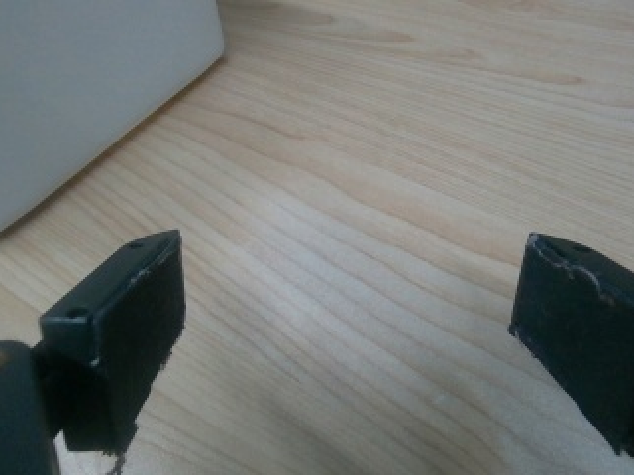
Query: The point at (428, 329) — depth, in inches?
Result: 5.1 inches
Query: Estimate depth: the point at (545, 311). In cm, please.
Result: 8.5 centimeters
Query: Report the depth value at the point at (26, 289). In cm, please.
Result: 14.8 centimeters
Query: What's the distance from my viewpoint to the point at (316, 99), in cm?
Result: 20.3 centimeters
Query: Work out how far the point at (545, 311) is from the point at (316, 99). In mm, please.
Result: 149 millimeters
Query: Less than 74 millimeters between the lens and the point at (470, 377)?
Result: no
